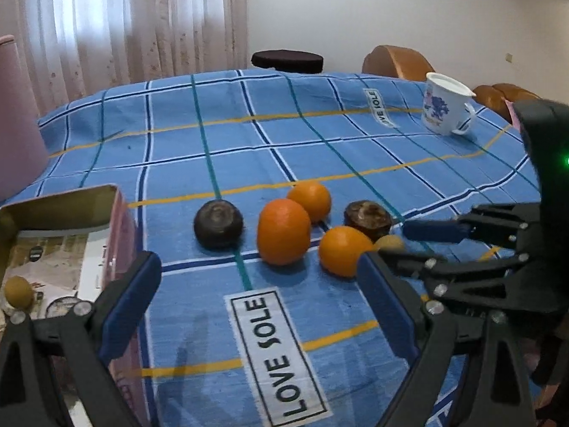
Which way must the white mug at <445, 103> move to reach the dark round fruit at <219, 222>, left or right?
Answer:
left
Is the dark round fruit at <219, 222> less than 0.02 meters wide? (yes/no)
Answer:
no
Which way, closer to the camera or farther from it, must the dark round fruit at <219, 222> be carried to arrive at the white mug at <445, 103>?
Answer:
farther
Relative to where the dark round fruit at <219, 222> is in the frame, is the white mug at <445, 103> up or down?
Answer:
up
